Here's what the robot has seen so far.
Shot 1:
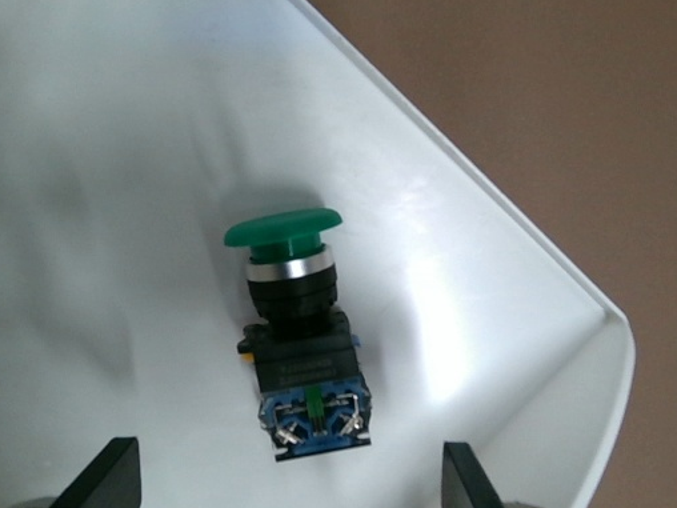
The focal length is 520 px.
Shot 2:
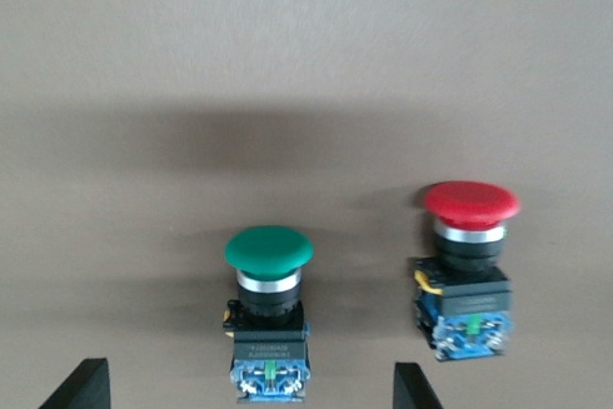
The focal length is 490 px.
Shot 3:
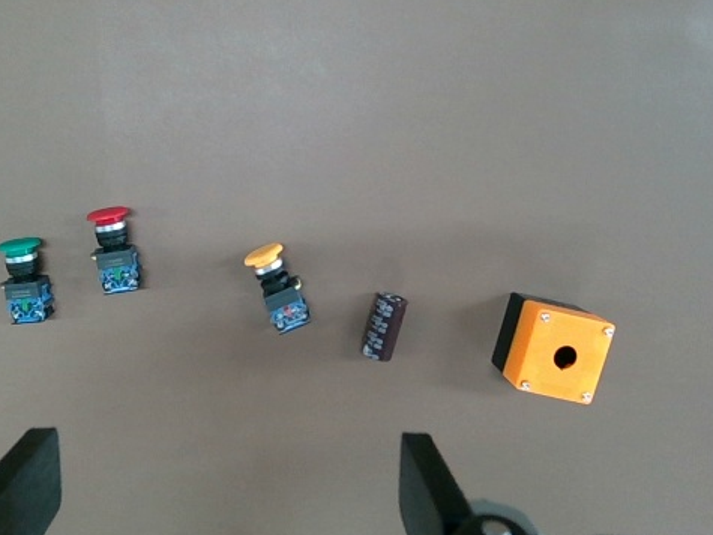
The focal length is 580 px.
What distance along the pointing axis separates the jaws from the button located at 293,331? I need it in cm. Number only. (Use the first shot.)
1.2
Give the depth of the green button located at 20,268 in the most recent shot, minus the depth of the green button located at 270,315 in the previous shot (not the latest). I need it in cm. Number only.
32.7
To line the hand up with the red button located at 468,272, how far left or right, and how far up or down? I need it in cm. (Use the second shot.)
right 9.1, up 2.1
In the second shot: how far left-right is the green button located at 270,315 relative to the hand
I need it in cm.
right 0.3
